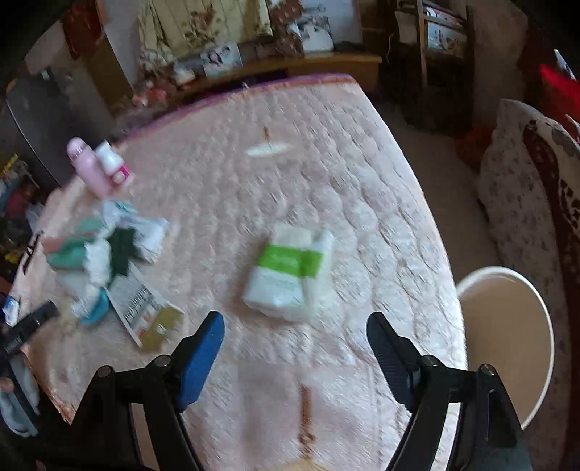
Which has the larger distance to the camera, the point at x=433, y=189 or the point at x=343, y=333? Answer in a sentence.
Comparing how far the point at x=433, y=189 and the point at x=343, y=333 are from the camera, the farther is the point at x=433, y=189.
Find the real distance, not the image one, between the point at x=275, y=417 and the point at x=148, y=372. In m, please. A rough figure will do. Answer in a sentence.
Taking depth into account, the point at x=275, y=417 and the point at x=148, y=372 are 0.11 m apart.
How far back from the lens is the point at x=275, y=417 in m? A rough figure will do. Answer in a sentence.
From the lens, the point at x=275, y=417 is about 0.13 m away.
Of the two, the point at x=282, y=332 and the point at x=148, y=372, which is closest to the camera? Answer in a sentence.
From the camera's viewpoint, the closer of the point at x=282, y=332 and the point at x=148, y=372 is the point at x=148, y=372.
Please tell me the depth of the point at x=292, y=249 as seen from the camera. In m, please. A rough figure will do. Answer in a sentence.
From where the picture was taken, the point at x=292, y=249 is about 0.18 m away.
